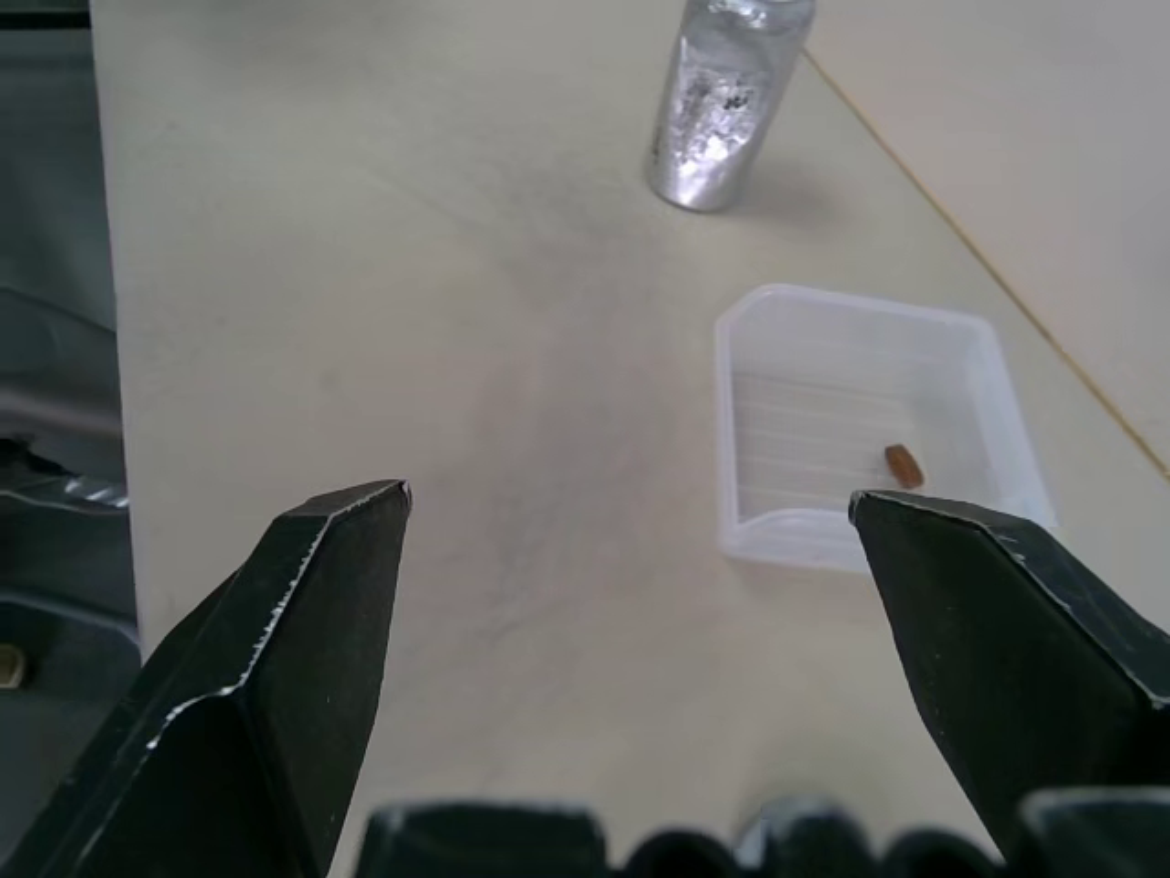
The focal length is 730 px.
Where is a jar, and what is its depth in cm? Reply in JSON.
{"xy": [726, 101], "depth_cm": 30.4}
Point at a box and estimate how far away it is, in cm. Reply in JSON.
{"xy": [876, 432], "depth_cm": 29.3}
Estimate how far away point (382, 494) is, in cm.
9.2
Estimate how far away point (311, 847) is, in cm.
6.6
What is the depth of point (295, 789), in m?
0.064
